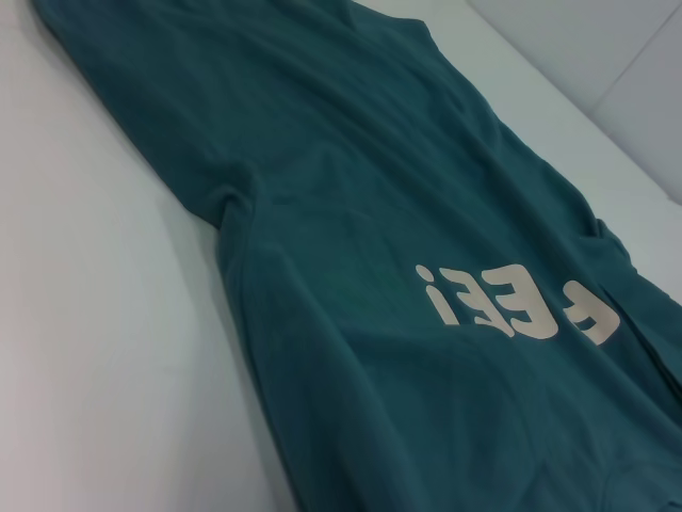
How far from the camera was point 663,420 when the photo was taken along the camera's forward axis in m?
0.37

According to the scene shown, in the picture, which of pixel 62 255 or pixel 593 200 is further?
pixel 593 200

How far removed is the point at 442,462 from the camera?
25.5cm

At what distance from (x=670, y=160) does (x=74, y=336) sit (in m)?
0.90

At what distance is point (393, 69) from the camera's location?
624 millimetres

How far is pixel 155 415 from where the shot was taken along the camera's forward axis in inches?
8.55

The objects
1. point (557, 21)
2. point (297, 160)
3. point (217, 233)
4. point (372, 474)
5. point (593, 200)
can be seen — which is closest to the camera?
point (372, 474)

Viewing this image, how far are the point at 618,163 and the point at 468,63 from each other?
0.25 metres

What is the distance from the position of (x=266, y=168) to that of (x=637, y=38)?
0.81 metres

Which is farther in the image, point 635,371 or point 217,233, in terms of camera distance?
point 635,371

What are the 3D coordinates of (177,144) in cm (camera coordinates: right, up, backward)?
(-7.8, 5.8, -32.7)

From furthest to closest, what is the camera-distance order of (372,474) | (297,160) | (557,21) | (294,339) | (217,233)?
(557,21)
(297,160)
(217,233)
(294,339)
(372,474)

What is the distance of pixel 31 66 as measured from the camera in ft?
1.09

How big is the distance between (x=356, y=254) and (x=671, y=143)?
2.452 ft

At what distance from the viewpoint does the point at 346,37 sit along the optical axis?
608mm

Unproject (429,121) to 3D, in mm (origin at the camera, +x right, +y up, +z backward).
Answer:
(86, 125, -581)

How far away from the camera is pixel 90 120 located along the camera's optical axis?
324mm

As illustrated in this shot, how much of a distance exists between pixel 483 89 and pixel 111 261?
2.068ft

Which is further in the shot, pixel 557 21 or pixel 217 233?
pixel 557 21

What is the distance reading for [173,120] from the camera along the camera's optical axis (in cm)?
33.9

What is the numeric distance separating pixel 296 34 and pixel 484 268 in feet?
0.92

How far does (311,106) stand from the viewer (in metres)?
0.47

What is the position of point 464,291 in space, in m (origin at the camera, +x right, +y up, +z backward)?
(0.077, -0.018, -0.383)
